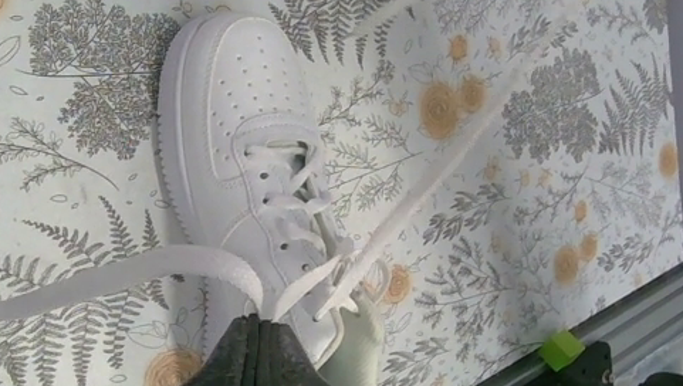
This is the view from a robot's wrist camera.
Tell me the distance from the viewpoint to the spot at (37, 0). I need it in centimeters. About 32 centimeters.
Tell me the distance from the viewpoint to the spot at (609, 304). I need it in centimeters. About 66 centimeters.
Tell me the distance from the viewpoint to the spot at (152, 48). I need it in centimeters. About 36 centimeters.
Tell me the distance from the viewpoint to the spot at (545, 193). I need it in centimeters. About 59 centimeters.
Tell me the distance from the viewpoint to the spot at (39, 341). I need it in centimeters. About 31 centimeters.
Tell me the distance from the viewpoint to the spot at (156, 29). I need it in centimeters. About 36 centimeters.
